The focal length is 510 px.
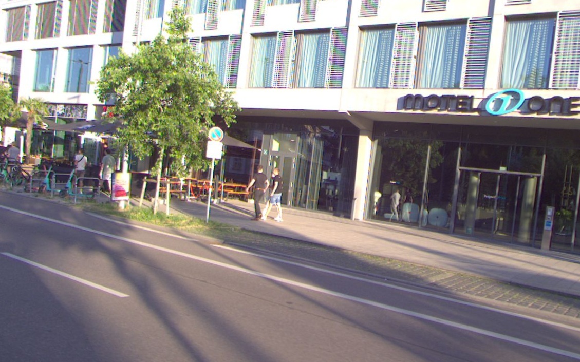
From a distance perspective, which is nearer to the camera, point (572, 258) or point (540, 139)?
point (572, 258)

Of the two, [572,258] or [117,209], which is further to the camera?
[117,209]

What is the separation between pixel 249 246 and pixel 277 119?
13.1m

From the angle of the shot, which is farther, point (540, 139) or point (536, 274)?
point (540, 139)

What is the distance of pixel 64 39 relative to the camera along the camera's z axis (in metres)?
37.0

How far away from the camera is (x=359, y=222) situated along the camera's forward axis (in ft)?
69.9

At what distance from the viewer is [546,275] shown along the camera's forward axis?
11.8 metres

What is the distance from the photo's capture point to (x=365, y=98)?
1943 centimetres

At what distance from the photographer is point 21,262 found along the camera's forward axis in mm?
7776

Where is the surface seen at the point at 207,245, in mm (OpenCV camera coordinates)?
(-1949, 1493, 12465)

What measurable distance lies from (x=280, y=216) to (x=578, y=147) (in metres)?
10.7

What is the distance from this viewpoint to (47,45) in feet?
126

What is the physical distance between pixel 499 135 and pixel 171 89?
11.7 metres

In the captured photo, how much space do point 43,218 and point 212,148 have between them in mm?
4781

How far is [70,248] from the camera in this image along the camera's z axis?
30.9ft

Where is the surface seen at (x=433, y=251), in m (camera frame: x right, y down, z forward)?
(4.17, 1.96, 14.25)

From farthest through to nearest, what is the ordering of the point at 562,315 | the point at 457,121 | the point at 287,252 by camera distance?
the point at 457,121 → the point at 287,252 → the point at 562,315

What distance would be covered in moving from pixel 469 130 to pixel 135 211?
40.5 ft

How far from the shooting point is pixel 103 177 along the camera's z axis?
21842 mm

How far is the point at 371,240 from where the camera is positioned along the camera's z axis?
15.2m

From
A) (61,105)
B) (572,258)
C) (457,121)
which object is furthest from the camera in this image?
(61,105)

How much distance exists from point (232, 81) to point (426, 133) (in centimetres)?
950

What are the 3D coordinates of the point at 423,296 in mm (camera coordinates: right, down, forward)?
(2376, 1974, 8773)
